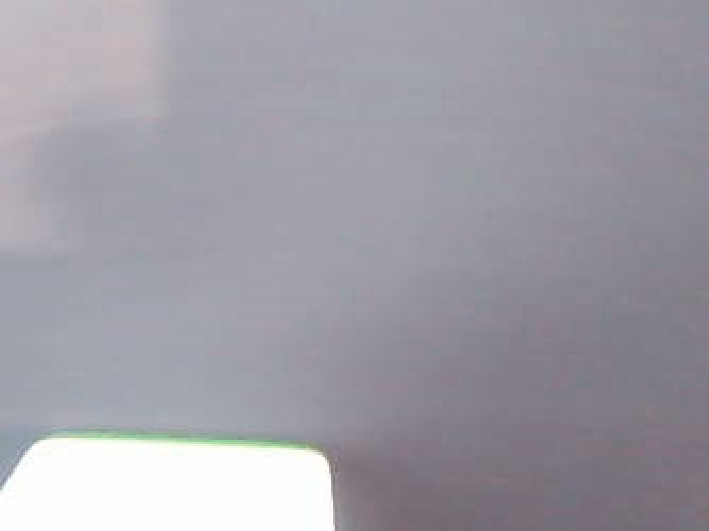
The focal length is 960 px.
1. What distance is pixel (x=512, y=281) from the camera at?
11.0 cm
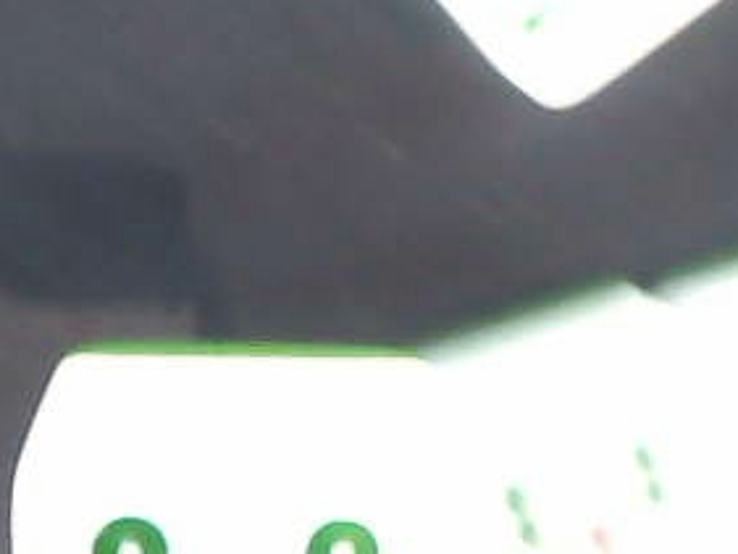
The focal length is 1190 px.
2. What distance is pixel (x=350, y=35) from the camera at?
13.8 cm
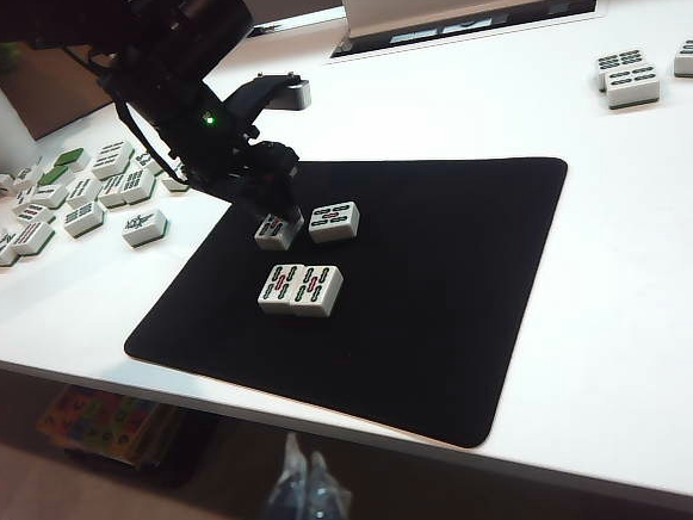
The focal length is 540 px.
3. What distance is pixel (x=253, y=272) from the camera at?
54.6 cm
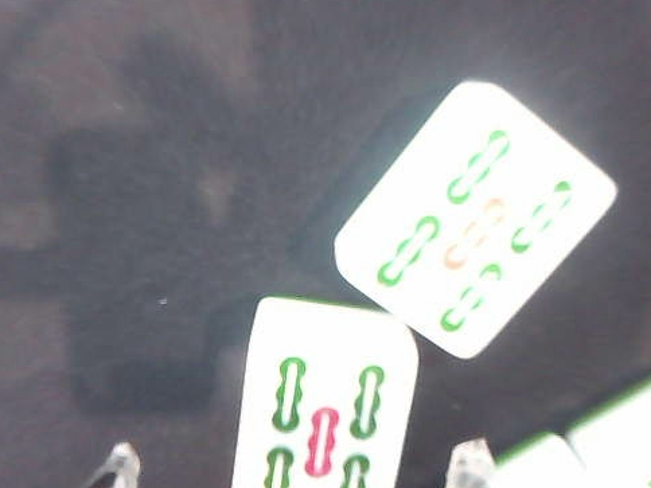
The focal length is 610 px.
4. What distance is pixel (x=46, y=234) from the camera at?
14.0 cm
